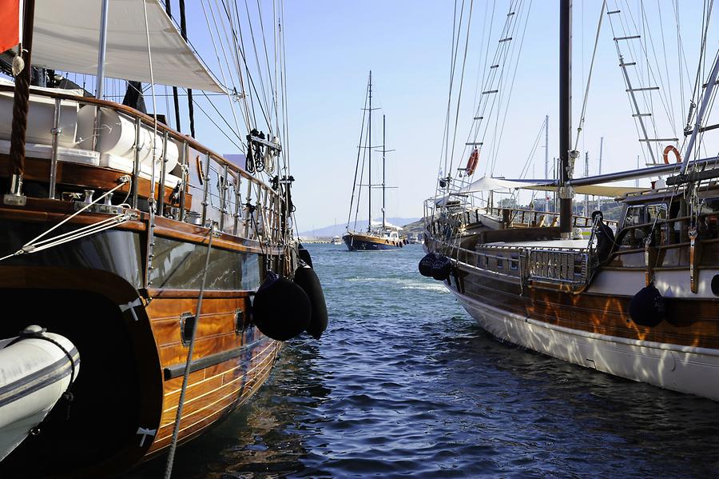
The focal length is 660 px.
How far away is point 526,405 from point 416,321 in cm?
874

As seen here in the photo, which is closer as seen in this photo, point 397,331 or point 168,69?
point 168,69

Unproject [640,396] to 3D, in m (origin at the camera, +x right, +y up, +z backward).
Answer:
(3.78, -2.11, -8.87)

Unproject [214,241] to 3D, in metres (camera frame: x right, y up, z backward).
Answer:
(-1.32, -0.02, -5.98)

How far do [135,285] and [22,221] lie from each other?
0.86 metres

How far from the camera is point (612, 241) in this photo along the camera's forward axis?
33.5 feet

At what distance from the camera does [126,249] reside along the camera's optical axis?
4.73m

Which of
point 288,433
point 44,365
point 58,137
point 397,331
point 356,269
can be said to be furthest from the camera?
point 356,269

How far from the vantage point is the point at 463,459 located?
21.7 ft

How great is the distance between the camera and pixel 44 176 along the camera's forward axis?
4930mm

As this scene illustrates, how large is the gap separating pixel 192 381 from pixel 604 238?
7.14 metres

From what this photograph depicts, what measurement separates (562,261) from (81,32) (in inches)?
316

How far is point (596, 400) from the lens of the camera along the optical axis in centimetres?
877

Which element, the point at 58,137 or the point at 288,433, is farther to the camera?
the point at 288,433

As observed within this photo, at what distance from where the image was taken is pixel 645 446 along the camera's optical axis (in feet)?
22.5

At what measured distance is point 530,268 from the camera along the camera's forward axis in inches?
472

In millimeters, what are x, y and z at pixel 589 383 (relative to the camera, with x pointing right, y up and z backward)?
(3387, -2121, -9727)

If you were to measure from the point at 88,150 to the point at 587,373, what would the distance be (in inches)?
325

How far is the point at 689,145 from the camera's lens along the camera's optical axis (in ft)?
28.6

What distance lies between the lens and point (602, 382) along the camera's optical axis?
975 cm

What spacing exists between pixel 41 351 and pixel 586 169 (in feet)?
220

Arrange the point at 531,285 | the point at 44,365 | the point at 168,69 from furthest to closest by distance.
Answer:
the point at 531,285, the point at 168,69, the point at 44,365

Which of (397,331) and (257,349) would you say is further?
(397,331)
